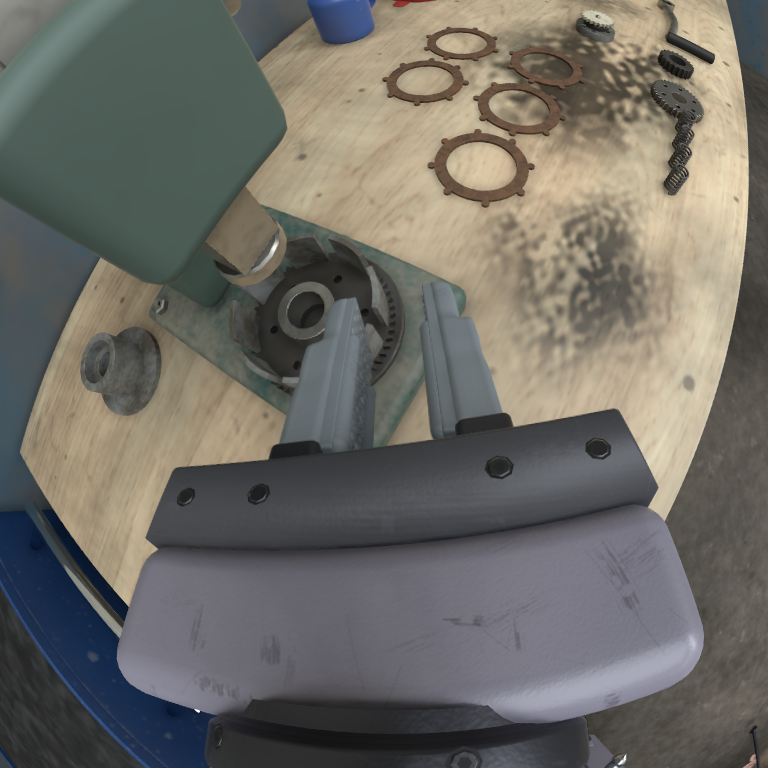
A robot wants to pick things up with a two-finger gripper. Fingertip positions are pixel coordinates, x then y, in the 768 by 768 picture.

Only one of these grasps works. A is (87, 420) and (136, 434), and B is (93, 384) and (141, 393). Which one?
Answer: B

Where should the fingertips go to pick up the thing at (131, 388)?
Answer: [[97, 403], [126, 323]]

